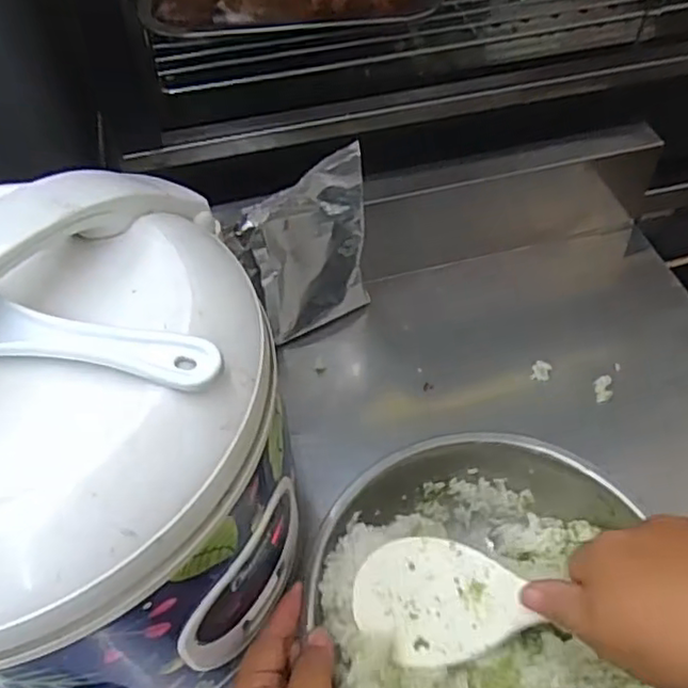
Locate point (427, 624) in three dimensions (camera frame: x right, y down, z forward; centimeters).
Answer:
(4.5, 15.0, 35.9)

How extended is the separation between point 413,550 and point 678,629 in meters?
0.15

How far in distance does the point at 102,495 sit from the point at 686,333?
488mm

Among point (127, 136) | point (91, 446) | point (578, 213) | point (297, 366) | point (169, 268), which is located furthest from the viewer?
point (578, 213)

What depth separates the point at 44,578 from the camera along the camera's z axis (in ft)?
0.79

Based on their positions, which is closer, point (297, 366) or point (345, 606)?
point (345, 606)

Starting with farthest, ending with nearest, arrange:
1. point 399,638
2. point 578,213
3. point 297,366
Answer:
point 578,213
point 297,366
point 399,638

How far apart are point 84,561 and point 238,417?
0.264 ft

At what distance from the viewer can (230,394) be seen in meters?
0.29

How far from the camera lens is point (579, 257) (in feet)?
2.22

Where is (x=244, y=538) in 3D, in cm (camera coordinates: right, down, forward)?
(-4.6, 9.1, 31.7)

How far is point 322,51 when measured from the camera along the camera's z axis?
2.046 feet

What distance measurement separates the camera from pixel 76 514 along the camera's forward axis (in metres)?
0.25

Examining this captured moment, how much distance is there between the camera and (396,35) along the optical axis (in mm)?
631

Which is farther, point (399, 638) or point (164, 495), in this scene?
point (399, 638)

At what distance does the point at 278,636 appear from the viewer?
0.36m

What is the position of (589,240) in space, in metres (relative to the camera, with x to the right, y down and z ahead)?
(0.242, -0.102, 0.674)

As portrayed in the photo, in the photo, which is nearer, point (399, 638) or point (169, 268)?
point (169, 268)

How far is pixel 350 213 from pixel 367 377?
0.16 m

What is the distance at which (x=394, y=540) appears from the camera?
0.38 metres

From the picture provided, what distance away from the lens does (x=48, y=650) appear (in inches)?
10.24

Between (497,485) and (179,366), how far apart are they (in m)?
0.26
